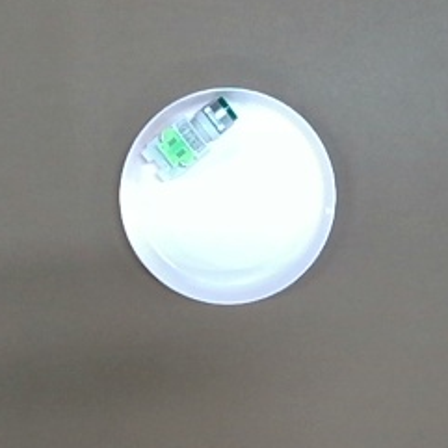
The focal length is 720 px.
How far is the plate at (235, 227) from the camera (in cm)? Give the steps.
Actual span: about 18.3 cm
Edge pixels: (151, 272), (303, 119)
Apparent span = sqrt((303 - 151)^2 + (272 - 119)^2) = 216 px
Depth = focal length * actual span / apparent span = 720 * 18.3 / 216 = 61.0 cm
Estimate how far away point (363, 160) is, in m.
0.621
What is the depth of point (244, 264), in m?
0.627
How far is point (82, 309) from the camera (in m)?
0.647
